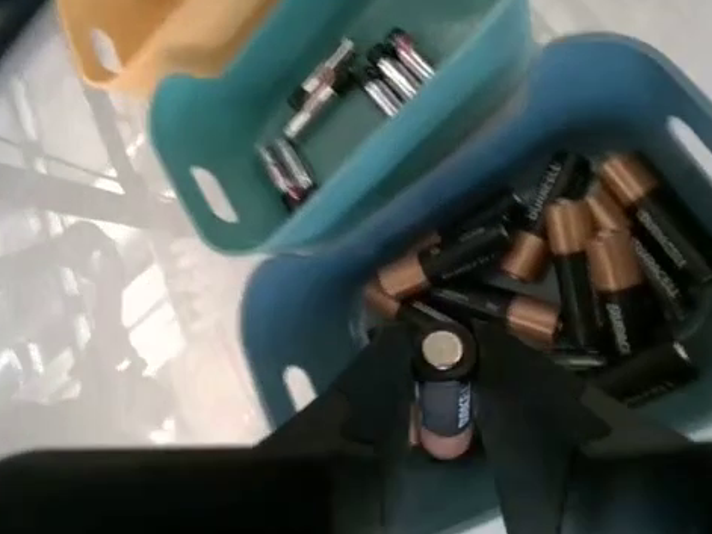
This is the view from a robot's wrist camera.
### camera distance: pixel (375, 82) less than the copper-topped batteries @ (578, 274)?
no

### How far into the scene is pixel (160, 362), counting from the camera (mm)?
294 mm

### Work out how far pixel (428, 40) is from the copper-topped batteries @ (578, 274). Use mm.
126 mm

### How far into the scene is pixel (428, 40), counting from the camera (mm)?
217 mm

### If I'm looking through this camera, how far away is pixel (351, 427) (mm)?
62 mm

